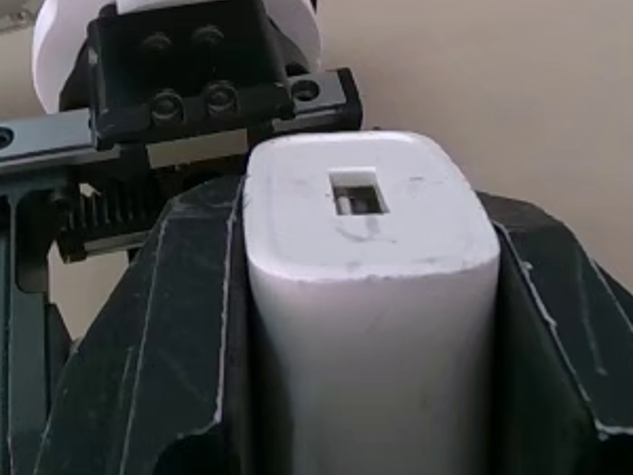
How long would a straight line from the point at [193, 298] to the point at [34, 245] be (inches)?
3.5 in.
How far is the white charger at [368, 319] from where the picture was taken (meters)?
0.070 m.
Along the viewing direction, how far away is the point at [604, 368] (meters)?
0.065 m.
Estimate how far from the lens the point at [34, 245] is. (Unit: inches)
5.9 in.
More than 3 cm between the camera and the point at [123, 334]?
Yep.
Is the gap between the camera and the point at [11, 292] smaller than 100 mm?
Nope.
